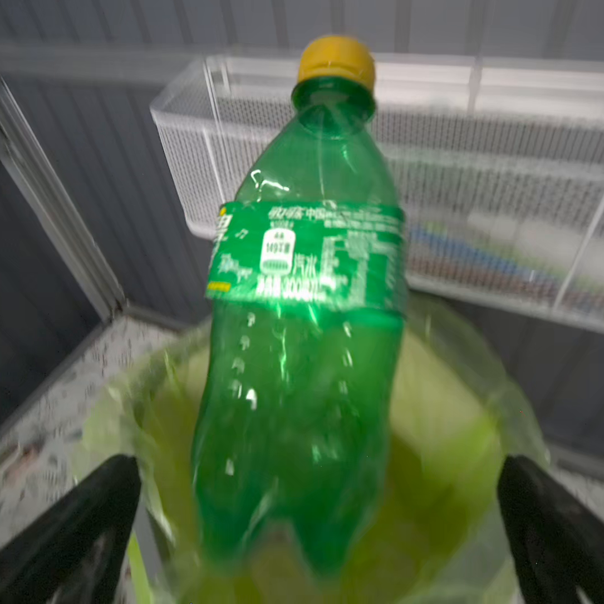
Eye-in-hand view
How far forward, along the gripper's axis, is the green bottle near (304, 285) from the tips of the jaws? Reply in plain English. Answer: The forward distance from the fingertips along the gripper's axis to the green bottle near (304, 285) is 5 centimeters.
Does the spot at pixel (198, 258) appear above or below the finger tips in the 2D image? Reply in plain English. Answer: The spot at pixel (198, 258) appears above the finger tips in the 2D image.
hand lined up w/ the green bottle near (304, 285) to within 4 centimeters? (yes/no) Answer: yes
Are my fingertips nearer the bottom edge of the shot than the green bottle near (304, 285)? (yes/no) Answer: Yes.
